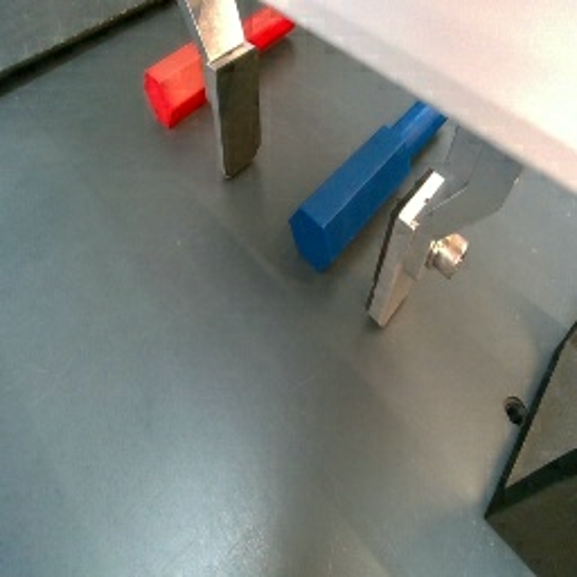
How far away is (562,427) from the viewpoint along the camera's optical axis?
0.357 feet

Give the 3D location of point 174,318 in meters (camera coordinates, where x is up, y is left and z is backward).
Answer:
(-0.008, 0.041, -0.134)

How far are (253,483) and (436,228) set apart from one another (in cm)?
7.9

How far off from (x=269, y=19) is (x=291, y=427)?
6.99 inches

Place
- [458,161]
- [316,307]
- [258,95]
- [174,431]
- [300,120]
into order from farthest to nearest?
[300,120]
[258,95]
[316,307]
[174,431]
[458,161]

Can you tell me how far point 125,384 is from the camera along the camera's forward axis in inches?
4.81

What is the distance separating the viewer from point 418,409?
11.9 cm

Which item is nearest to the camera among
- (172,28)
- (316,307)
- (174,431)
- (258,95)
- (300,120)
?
(174,431)

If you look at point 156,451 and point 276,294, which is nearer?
point 156,451

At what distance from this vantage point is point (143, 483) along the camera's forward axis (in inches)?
4.24

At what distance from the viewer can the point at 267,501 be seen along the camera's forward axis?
106mm

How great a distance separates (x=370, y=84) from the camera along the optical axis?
0.20 meters

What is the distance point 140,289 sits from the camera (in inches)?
5.49

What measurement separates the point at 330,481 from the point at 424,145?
0.14 meters

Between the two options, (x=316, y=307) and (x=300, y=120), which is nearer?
(x=316, y=307)

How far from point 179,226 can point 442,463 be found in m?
0.12

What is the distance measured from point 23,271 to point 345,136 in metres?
0.15

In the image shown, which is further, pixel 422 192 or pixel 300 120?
pixel 300 120

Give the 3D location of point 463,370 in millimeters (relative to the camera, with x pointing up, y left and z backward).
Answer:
(-21, -65, -125)

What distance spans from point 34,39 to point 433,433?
254 mm

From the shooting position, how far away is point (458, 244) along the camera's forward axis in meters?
0.11

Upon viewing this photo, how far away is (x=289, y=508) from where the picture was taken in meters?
0.10

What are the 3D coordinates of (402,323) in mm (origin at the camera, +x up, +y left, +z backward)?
(-9, -46, -133)
